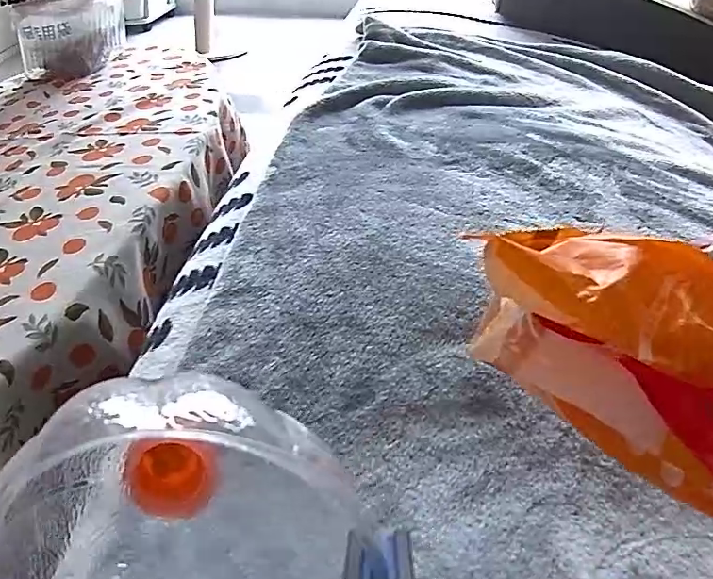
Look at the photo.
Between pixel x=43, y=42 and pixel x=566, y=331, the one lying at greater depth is pixel x=43, y=42.
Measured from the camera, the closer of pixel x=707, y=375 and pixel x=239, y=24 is pixel x=707, y=375.
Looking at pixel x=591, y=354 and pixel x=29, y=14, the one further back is pixel x=29, y=14.
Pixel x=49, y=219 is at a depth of 0.461m.
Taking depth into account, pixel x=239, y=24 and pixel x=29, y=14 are 2.143m apart.
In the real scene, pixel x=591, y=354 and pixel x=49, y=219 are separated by 0.459m, point to point.
